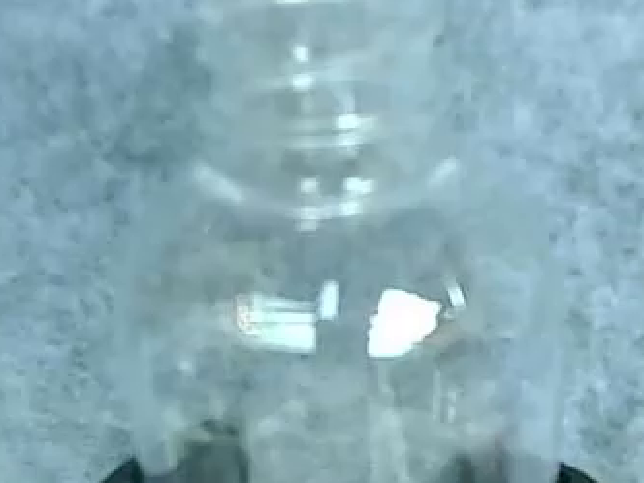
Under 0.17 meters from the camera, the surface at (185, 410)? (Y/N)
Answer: Y
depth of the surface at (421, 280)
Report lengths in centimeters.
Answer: Estimated at 9.6 centimeters.
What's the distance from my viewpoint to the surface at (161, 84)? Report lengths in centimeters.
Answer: Its depth is about 9.6 centimeters.
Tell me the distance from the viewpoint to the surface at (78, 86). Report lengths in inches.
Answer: Close to 3.8 inches.
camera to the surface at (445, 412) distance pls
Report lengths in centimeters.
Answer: Roughly 10.1 centimeters from the viewpoint.
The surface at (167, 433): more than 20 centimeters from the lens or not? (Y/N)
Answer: N
